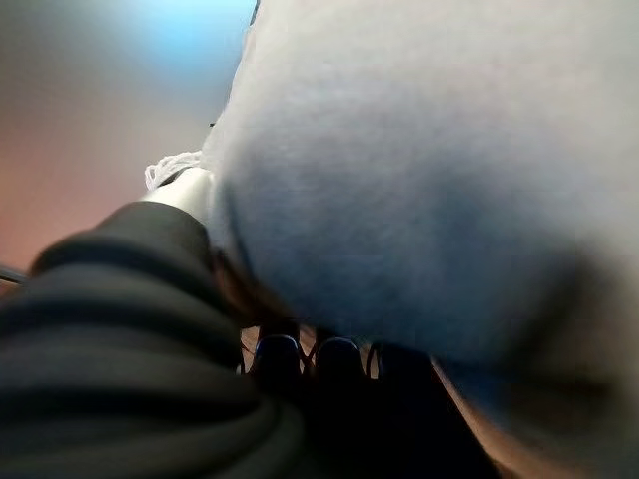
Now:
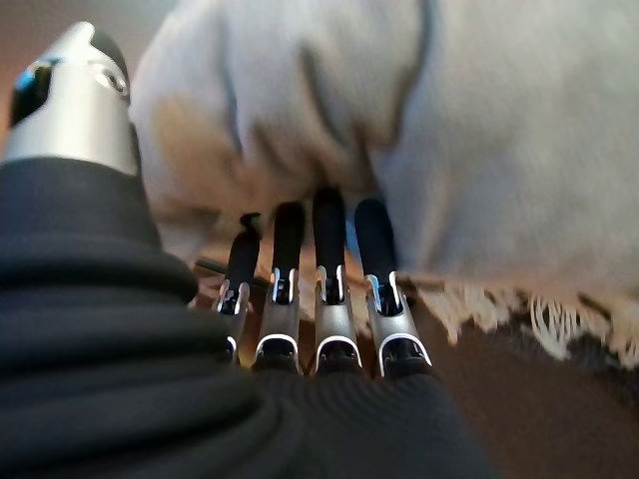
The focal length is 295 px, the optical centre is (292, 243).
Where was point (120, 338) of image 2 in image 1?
on the gripper
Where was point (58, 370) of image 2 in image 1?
on the gripper
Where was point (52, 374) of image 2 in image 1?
on the gripper
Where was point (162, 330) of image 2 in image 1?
on the gripper
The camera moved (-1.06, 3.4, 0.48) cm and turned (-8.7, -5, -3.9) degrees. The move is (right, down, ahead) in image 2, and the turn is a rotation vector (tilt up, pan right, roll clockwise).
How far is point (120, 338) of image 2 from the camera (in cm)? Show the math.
In image 1: it moves with the camera, so can't triangulate
Estimated depth: about 4.7 cm
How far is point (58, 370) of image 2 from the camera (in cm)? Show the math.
In image 1: it moves with the camera, so can't triangulate
Estimated depth: about 4.2 cm
